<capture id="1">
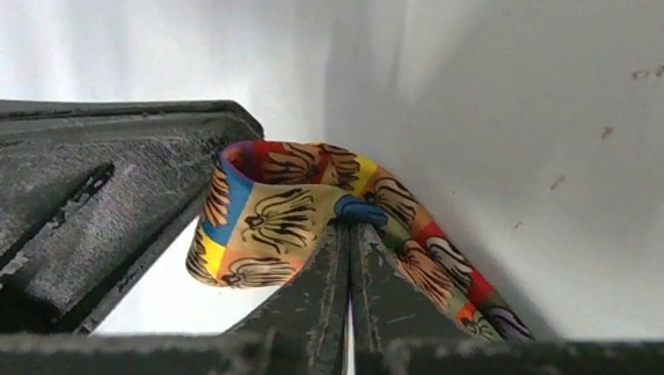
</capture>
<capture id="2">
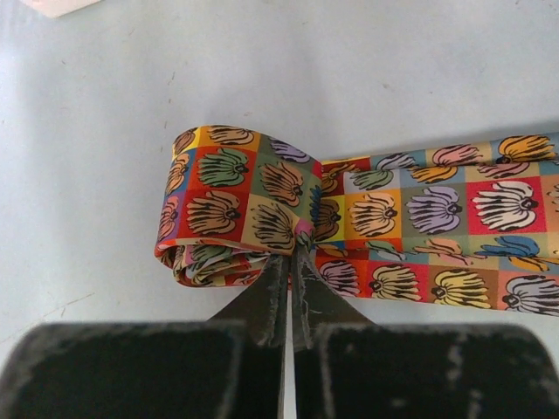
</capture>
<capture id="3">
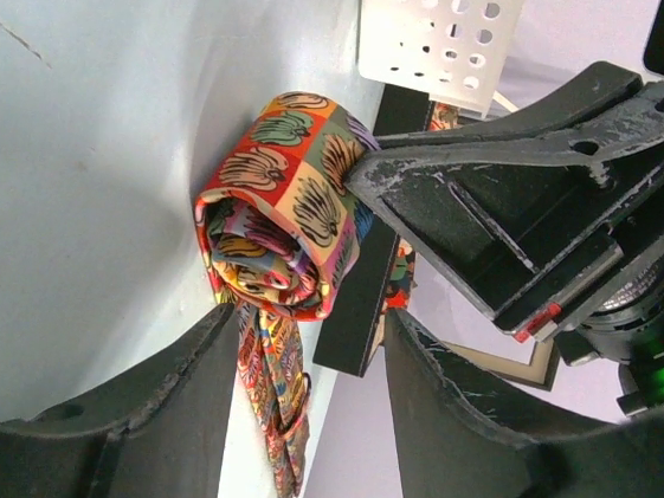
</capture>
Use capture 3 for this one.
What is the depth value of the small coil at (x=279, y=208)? 13.3 centimetres from the camera.
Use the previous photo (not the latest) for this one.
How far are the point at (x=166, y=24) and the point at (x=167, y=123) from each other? It comes to 7.2 centimetres.
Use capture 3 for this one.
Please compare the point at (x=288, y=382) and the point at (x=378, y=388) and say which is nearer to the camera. The point at (x=288, y=382) is nearer.
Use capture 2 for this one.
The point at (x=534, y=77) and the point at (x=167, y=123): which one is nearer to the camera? The point at (x=534, y=77) sits closer.
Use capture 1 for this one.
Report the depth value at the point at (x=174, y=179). About 14.4 centimetres.
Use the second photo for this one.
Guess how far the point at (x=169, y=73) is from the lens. I'd say 23.3 centimetres.
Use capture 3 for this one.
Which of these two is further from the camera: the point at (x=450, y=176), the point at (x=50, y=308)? It's the point at (x=450, y=176).
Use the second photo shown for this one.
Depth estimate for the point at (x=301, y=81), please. 18.7 centimetres.
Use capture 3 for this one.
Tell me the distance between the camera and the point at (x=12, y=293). The camera is 8.6 centimetres from the point at (x=12, y=293).
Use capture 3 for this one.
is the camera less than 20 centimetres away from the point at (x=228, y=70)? Yep.
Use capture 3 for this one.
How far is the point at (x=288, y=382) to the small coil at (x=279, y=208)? ~19.5 centimetres
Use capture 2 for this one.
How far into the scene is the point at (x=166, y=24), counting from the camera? Approximately 24.5 centimetres.
